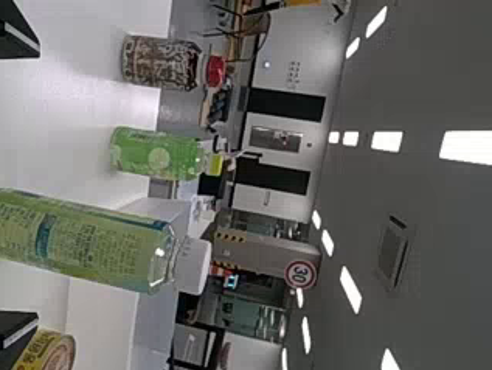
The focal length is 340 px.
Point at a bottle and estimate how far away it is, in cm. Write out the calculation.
Pixel: (117, 249)
Edges: (83, 277), (98, 209)
Apparent span = √((98 − 83)² + (277 − 209)²) = 70 px
Real span ≈ 5.1 cm
Depth = focal length × real span ÷ apparent span = 340 × 5.1 ÷ 70 = 24.8 cm
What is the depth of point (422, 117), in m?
3.984
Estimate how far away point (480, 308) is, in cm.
249.8
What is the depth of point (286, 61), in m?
8.617
